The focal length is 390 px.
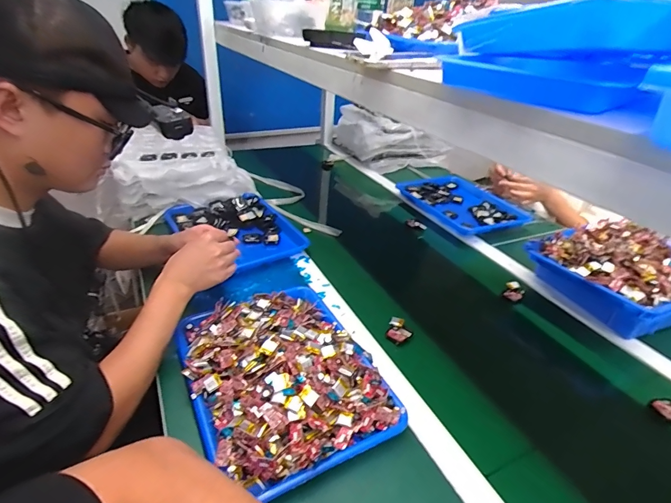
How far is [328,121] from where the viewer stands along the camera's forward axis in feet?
4.80

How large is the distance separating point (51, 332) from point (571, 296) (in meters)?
0.84

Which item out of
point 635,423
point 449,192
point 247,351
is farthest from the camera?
point 449,192

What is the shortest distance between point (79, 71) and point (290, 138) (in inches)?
62.27

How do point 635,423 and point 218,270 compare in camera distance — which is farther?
point 635,423

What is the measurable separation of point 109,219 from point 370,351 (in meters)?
0.88

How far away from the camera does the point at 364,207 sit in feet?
4.76

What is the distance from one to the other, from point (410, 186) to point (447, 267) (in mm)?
321

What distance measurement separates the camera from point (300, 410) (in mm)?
474

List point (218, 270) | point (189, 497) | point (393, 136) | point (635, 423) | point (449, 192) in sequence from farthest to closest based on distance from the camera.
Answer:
point (393, 136) > point (449, 192) > point (635, 423) > point (218, 270) > point (189, 497)

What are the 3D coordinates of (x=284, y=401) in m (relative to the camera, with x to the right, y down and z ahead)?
(-0.063, 0.186, 0.482)

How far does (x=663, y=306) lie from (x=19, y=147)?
96.9 cm

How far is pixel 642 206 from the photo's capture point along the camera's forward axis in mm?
262

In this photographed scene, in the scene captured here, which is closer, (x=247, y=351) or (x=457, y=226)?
(x=247, y=351)

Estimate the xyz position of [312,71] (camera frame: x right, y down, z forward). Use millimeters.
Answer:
(-38, -305, 658)

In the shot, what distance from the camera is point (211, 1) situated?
114.3 centimetres

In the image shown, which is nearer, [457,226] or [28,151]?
[28,151]

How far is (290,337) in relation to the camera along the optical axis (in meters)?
0.56

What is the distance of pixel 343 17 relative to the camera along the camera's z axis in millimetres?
725

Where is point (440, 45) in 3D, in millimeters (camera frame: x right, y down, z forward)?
(157, -309, 582)

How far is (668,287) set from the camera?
64.1 centimetres

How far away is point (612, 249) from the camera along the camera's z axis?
69.0 centimetres

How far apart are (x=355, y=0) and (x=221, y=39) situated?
2.273 ft
